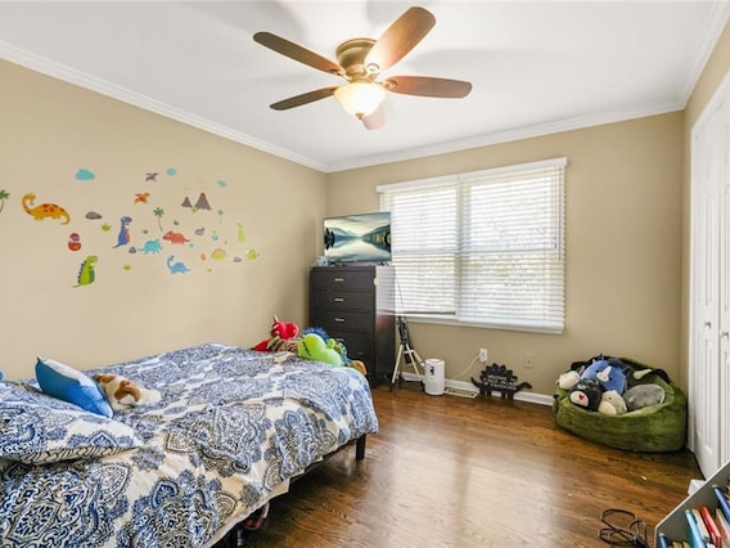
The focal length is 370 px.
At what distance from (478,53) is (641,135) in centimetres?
181

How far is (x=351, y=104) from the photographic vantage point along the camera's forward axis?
214 cm

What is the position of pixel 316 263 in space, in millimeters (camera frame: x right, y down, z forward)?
(-585, -131, 4490)

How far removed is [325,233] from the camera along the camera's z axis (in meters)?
4.45

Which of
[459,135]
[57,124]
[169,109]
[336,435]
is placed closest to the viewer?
[336,435]

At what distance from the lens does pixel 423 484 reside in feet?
7.27

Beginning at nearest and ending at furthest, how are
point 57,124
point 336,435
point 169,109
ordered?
point 336,435
point 57,124
point 169,109

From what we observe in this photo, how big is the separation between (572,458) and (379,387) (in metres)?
1.98

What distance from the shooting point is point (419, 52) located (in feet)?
7.51

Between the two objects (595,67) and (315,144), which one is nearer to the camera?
(595,67)

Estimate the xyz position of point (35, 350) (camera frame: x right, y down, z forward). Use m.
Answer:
(-2.09, 0.49, 2.33)

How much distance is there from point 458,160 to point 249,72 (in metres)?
2.31

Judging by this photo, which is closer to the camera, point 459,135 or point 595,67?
point 595,67

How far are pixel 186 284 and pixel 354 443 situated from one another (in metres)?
1.95

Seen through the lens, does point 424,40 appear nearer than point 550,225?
Yes

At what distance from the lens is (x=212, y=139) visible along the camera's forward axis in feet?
11.3

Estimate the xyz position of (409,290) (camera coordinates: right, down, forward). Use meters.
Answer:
(0.51, 0.19, 4.33)

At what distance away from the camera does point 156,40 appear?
2.16 metres

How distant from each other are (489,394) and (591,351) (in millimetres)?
1019

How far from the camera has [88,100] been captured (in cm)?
257

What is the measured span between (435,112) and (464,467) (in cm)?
273

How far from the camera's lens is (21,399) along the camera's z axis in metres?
1.35

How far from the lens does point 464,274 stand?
397cm
